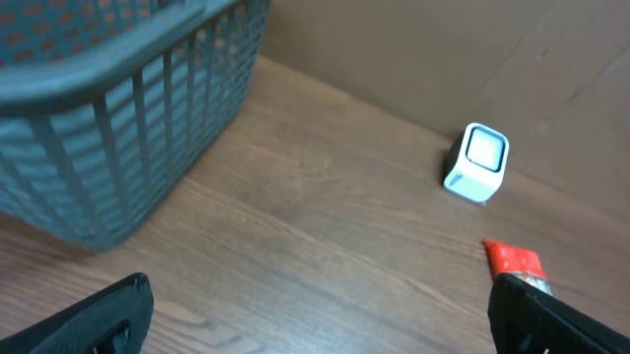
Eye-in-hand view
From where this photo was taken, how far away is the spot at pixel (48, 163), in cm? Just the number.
20.8
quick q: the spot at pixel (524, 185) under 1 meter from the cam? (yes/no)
yes
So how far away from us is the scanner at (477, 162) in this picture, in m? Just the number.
0.573
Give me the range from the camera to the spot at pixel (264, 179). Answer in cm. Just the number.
50.0
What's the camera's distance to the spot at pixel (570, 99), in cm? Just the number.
58.1
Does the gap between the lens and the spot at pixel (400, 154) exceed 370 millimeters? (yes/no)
yes
